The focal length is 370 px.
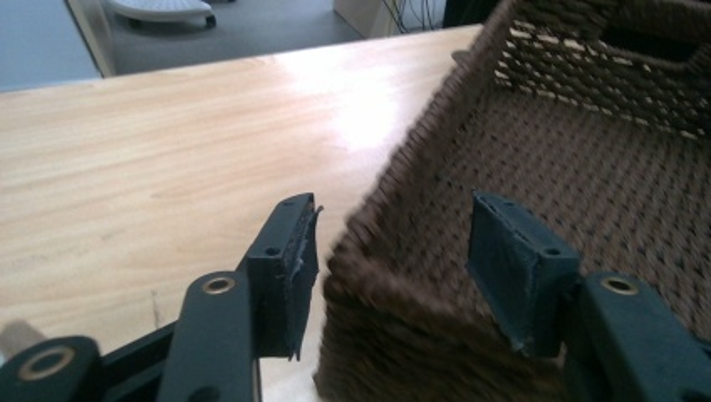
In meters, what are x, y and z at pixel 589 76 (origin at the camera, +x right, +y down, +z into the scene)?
(0.233, -0.125, 0.360)

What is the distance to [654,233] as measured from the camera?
0.268 m

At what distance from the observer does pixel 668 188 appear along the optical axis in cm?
30.2

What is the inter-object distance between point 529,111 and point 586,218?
0.137m

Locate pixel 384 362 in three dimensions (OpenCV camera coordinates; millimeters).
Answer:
(10, 59, 132)

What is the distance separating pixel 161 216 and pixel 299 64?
24.5 centimetres

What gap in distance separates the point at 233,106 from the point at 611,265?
336mm

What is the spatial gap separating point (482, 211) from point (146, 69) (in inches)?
65.97

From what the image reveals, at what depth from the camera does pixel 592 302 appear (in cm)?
6.3

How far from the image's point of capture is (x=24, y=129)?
297 millimetres

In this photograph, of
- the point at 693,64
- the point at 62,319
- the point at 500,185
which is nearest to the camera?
the point at 62,319

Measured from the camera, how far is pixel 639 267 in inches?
9.70

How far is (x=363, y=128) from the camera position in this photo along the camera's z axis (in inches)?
13.64

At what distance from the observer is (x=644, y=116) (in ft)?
1.172

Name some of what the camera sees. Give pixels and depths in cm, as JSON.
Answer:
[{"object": "basket", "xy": [604, 151], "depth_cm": 32.9}]

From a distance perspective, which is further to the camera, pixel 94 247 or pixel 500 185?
pixel 500 185

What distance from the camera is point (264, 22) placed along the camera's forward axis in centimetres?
180.6

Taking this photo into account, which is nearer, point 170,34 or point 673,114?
point 673,114
